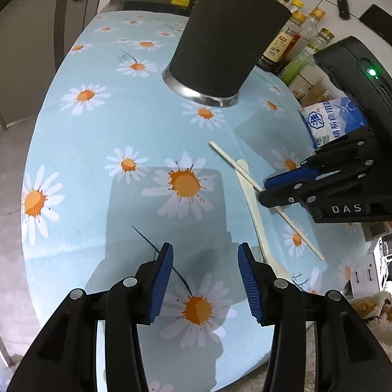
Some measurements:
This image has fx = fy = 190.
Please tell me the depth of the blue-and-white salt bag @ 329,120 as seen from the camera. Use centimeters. 27.6 centimeters
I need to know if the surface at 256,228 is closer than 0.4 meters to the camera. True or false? true
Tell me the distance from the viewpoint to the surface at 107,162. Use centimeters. 14.7 centimeters
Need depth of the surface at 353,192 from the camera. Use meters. 0.079 meters
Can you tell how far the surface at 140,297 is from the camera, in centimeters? 7.1 centimeters
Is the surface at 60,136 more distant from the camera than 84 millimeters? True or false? true
